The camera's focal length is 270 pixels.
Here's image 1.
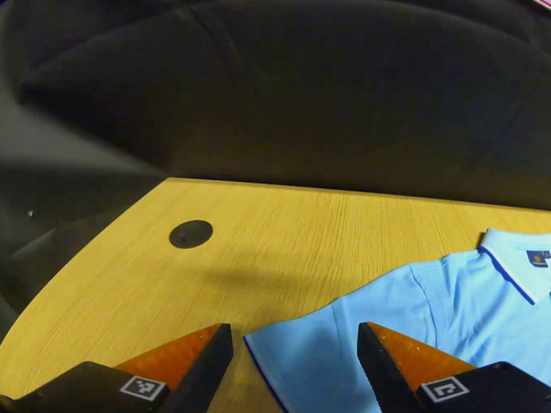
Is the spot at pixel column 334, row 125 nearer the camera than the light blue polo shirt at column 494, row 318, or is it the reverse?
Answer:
The light blue polo shirt at column 494, row 318 sits closer.
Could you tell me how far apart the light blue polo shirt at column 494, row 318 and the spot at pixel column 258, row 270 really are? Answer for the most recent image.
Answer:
The distance is about 21.7 centimetres.
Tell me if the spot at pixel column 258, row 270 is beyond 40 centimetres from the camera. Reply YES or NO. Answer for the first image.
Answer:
NO
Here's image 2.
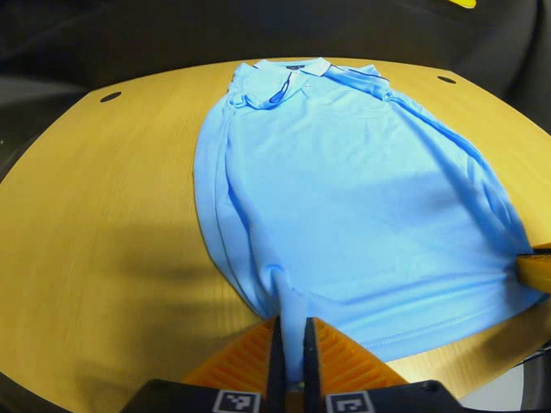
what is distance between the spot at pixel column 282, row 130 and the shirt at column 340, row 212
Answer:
~14.6 centimetres
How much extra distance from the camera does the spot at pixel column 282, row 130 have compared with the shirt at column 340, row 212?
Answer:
Close to 8.8 centimetres.
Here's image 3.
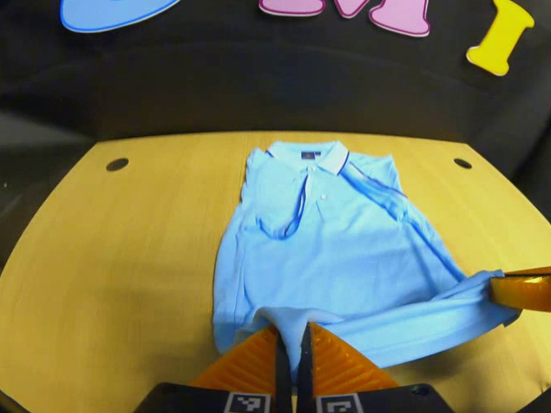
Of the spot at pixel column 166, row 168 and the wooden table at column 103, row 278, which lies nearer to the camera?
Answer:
That would be the wooden table at column 103, row 278.
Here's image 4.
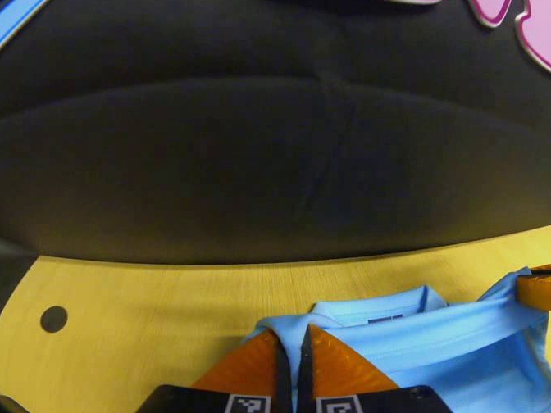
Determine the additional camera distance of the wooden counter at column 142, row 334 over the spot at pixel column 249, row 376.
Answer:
Looks like 14.2 centimetres.
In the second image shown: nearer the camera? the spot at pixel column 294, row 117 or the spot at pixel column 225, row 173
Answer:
Closer: the spot at pixel column 225, row 173
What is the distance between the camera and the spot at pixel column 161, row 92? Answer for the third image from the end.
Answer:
Somewhere near 42.4 centimetres.
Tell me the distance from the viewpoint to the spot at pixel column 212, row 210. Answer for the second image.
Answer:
Looks like 21.0 centimetres.
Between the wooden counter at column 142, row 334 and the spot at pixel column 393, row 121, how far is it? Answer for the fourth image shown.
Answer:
About 32.6 centimetres apart.
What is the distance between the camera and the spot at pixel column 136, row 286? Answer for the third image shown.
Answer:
Somewhere near 28.2 centimetres.
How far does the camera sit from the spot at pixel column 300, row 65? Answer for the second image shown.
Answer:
47.6 centimetres from the camera.
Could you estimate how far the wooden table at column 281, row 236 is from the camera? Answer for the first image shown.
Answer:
Somewhere near 25.7 centimetres.
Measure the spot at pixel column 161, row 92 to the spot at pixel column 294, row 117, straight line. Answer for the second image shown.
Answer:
Roughly 29.1 centimetres in a straight line.
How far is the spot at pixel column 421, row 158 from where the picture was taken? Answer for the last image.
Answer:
Its depth is about 19.2 centimetres.
